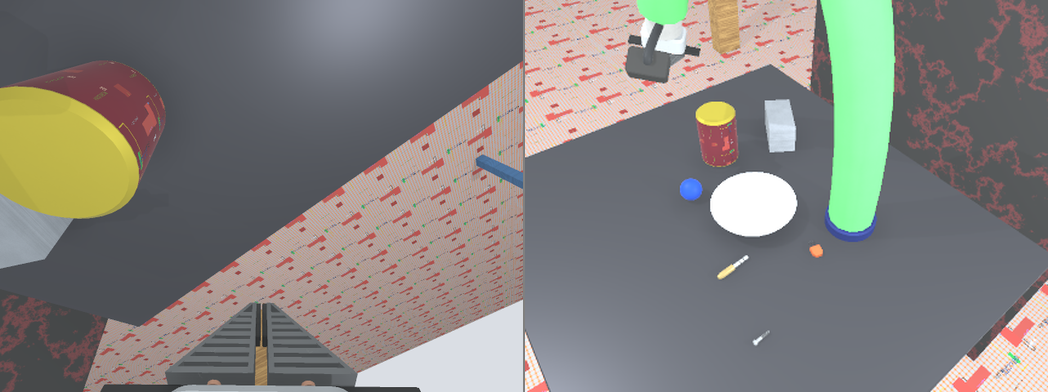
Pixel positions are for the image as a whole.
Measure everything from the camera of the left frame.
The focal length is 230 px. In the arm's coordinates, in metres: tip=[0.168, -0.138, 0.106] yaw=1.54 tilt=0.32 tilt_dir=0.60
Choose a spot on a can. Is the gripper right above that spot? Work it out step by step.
Can: pixel (78, 138)
Spot straight below the gripper: (235, 172)
Gap right in the picture ≈ -0.079 m
Gap up in the picture ≈ 0.091 m
Picture right, in the arm's axes = (cos(yaw), sin(yaw)) = (cos(1.54), sin(1.54)) = (0.031, 1.000)
Picture up, in the arm's axes = (-sin(yaw), cos(yaw)) = (-1.000, 0.031)
Move = gap right · picture right + gap up · picture up = -0.079 · (0.031, 1.000) + 0.091 · (-1.000, 0.031) = (-0.093, -0.076) m
Target = tip + move = (0.168, -0.138) + (-0.093, -0.076) = (0.075, -0.214) m
Length of the move = √((-0.093)² + (-0.076)²) = 0.120 m
Lined up (within 0.02 m)? 0.120 ≥ 0.02, so no
